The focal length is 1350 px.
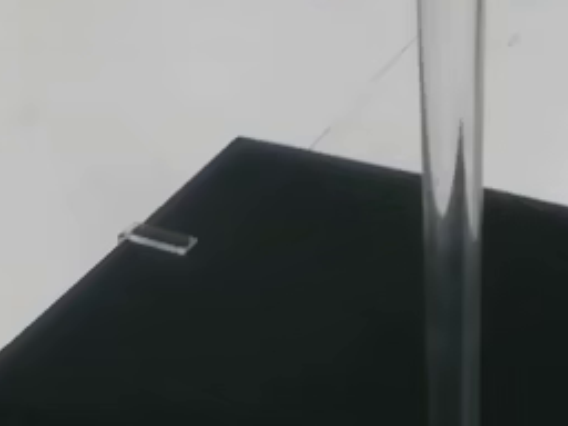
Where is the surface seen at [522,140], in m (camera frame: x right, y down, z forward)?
(0.418, -0.125, 2.407)

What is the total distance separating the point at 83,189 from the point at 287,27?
768mm

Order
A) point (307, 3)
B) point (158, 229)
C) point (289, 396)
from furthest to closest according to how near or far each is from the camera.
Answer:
point (307, 3), point (158, 229), point (289, 396)

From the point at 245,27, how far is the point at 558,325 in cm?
216.4

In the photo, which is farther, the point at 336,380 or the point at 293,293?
the point at 293,293

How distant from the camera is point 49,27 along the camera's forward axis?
2.855m

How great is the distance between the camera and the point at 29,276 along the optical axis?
2.056 m

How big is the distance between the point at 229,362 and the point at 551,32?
2206mm

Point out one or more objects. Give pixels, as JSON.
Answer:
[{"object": "rod", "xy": [451, 353]}]

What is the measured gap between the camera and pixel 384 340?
2.461 feet

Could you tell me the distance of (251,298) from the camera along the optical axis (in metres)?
0.787

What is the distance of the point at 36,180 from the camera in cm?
230.9

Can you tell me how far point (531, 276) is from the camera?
811 millimetres

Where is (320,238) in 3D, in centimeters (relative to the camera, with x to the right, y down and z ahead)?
(2.3, 1.6, 84.7)

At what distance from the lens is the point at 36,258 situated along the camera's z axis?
209.8cm

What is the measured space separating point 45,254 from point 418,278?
1.380 m

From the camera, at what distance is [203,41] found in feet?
9.215

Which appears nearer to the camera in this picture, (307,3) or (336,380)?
(336,380)
